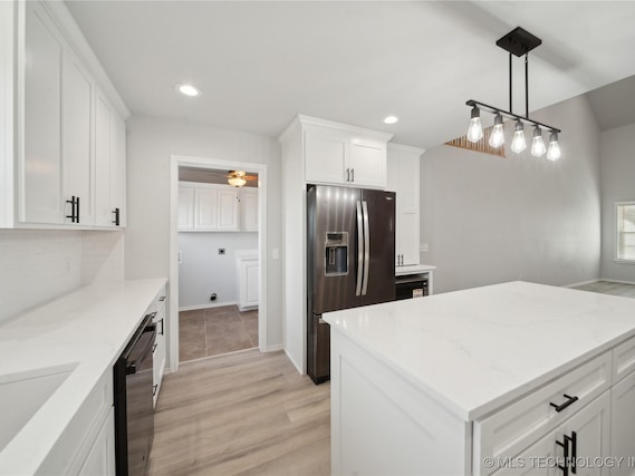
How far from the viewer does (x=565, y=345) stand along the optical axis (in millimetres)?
967

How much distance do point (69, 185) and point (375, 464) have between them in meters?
1.99

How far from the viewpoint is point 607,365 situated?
3.40ft

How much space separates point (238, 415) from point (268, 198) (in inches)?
82.3

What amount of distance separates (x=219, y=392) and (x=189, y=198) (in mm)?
3410

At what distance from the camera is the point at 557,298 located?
5.34ft

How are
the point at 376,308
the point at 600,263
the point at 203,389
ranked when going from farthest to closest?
the point at 600,263 > the point at 203,389 > the point at 376,308

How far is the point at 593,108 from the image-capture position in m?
6.53

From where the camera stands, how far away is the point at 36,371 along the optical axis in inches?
39.3

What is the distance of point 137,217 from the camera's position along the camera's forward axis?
8.75 ft

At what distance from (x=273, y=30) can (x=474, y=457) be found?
2029 mm

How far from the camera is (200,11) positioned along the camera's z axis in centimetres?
139

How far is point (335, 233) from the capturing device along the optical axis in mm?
2506

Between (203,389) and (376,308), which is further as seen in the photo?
(203,389)

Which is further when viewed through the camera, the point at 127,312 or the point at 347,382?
the point at 127,312

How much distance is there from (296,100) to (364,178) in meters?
1.05

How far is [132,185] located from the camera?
8.63ft

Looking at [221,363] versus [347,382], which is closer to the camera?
[347,382]

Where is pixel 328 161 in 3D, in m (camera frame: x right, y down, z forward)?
(0.12, -0.77, 2.68)

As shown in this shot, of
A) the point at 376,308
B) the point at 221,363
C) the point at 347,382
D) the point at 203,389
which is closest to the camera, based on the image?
the point at 347,382

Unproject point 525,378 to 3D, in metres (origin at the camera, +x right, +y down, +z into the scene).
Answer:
(0.62, 0.41, 0.76)

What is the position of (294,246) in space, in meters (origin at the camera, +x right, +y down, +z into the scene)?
(-0.23, 0.09, 2.81)

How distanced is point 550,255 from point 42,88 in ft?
25.7
